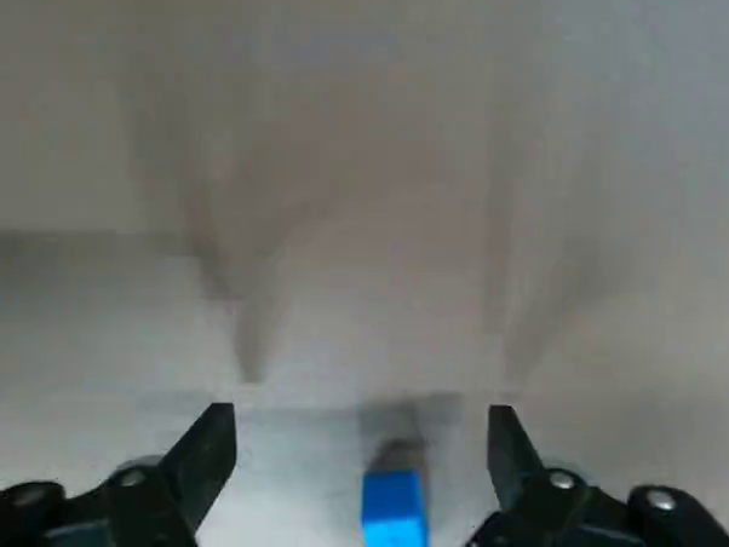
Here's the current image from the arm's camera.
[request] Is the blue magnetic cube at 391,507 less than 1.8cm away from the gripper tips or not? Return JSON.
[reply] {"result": false}
